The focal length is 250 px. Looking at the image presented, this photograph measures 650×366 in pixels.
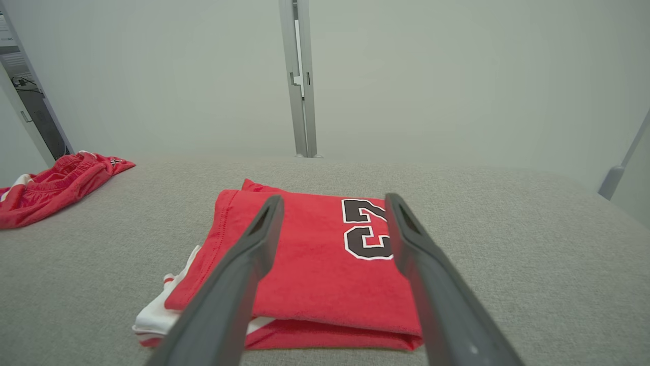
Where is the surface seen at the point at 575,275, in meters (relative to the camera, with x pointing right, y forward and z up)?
(0.248, 0.236, -0.092)

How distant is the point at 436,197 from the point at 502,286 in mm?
152

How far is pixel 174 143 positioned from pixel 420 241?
1074 mm

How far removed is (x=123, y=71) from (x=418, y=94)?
985 millimetres

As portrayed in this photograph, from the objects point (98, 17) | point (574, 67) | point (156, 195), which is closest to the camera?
point (156, 195)

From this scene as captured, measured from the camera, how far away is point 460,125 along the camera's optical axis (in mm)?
744

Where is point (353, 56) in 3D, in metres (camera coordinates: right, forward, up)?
(0.082, 0.707, 0.356)

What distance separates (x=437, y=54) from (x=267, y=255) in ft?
2.498

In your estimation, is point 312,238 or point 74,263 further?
point 74,263

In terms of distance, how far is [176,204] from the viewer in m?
0.369

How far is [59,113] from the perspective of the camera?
97.6 centimetres

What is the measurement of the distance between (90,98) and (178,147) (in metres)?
0.381

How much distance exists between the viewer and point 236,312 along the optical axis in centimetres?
6.4

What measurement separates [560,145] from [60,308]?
3.603 feet

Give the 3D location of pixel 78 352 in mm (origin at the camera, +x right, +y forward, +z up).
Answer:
(-211, 202, -146)

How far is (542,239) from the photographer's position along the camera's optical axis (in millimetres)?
281

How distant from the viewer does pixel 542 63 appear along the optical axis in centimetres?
63.1

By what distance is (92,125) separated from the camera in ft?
3.208

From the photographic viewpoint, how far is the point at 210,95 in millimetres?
834

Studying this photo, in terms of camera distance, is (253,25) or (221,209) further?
(253,25)

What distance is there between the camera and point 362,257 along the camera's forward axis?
226mm

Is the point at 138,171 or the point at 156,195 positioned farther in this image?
the point at 138,171

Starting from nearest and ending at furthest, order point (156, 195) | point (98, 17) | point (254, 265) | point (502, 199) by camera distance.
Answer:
point (254, 265) < point (502, 199) < point (156, 195) < point (98, 17)
